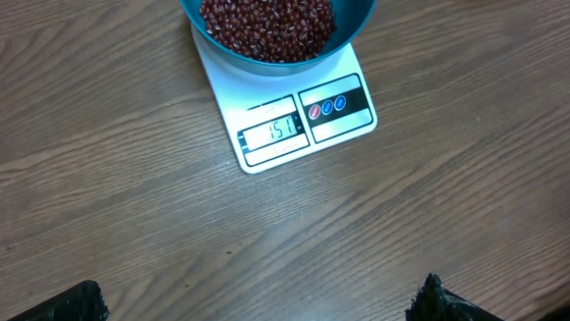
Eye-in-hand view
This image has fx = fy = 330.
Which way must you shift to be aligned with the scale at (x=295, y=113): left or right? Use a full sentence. To line up with the scale at (x=295, y=113), the gripper must shift right.
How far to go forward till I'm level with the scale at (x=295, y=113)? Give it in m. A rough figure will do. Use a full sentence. The scale at (x=295, y=113) lies ahead of the gripper tips, along the gripper axis, by 0.26 meters.
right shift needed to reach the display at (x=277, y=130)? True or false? True.
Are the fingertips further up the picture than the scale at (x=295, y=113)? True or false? False.
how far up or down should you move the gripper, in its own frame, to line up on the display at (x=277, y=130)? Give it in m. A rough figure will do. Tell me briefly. It's 0.03 meters down in the gripper's frame.
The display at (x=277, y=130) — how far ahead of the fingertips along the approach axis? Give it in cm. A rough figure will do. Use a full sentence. To be level with the display at (x=277, y=130), the gripper must still advance 25 centimeters.
